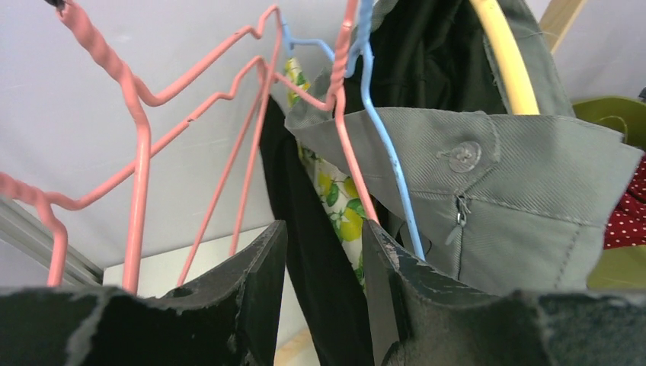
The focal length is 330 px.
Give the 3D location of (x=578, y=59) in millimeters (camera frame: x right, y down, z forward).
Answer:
(442, -219, 574)

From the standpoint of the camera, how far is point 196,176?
49.8 centimetres

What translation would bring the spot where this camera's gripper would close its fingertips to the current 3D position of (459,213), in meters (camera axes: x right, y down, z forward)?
(0.063, -0.005, 0.003)

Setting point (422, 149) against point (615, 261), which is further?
point (615, 261)

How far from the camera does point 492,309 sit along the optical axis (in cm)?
3.9

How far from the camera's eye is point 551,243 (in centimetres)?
13.5

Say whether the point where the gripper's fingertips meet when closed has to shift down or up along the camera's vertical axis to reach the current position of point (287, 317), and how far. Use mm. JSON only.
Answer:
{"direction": "down", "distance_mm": 199}

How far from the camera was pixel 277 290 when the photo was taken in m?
0.117

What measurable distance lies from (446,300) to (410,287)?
12 millimetres

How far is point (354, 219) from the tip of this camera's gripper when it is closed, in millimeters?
105

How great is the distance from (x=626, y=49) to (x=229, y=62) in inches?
27.56

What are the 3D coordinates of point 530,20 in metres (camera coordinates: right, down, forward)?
(0.153, -0.124, 0.247)

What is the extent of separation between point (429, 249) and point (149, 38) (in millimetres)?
344

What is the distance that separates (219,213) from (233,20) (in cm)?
33.4

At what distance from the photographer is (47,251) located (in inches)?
19.07

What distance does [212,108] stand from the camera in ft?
1.378

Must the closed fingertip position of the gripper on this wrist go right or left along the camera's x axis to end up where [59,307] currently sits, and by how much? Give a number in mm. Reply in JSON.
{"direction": "left", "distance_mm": 25}

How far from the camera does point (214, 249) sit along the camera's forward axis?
613 millimetres

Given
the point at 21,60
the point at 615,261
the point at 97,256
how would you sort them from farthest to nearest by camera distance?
the point at 97,256 → the point at 615,261 → the point at 21,60

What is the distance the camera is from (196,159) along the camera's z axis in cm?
47.5

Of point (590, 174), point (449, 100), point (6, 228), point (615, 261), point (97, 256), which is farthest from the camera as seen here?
point (97, 256)

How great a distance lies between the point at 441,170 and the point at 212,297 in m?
0.123

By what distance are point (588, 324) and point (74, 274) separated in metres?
0.690

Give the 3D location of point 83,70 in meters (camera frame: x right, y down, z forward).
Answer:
(-0.256, -0.119, 0.340)

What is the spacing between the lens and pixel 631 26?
552 mm

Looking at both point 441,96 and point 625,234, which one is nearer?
point 441,96

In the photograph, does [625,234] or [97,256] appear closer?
[625,234]
